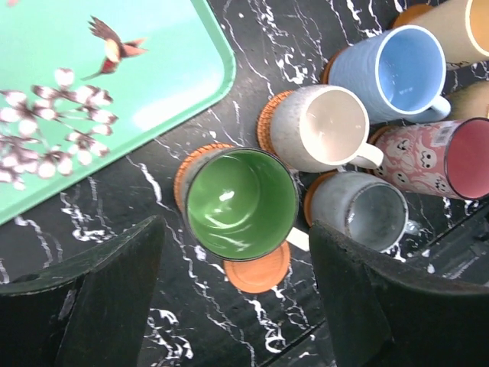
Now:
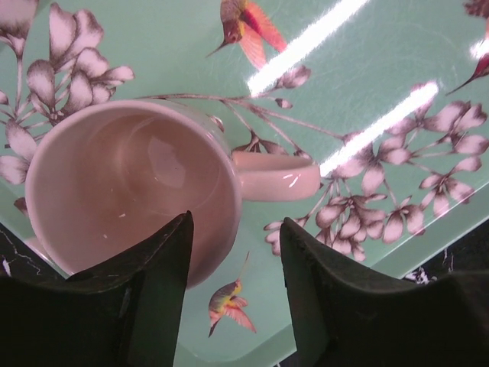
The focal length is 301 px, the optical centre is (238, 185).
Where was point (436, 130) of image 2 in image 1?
[76, 101]
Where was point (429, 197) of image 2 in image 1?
[74, 148]
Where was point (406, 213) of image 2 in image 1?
[57, 157]
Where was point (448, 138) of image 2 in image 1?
[85, 109]
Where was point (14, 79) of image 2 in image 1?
out of view
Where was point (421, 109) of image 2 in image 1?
[65, 86]
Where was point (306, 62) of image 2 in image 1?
out of view
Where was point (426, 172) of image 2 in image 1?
[70, 129]
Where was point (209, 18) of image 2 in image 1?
out of view
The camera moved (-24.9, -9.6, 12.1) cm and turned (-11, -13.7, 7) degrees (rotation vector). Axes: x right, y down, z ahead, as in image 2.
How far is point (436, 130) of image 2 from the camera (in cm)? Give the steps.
Match in image 1: (76, 101)
Lens distortion: small
With the camera's turn undone = (76, 101) rotated by (11, 13.7, -7) degrees = (141, 62)
Shift in x = 141 - 436 = -295 px
Pixels from centre = 141 - 238 = -97 px
Depth = (focal length · move right - pixels from centre · move ahead) / shift = (301 · (-24.9) - (-97) · 12.1) / (-295) = (-7494.9 - (-1173.7)) / (-295) = -6321.2 / (-295) = 21.4 cm
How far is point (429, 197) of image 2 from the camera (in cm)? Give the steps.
Match in image 1: (74, 148)
Lens distortion: small
With the camera's turn undone = (74, 148) rotated by (11, 13.7, -7) degrees = (148, 109)
Shift in x = 148 - 429 = -281 px
Pixels from centre = 148 - 238 = -90 px
Depth = (focal length · move right - pixels from centre · move ahead) / shift = (301 · (-24.9) - (-90) · 12.1) / (-281) = (-7494.9 - (-1089)) / (-281) = -6405.9 / (-281) = 22.8 cm
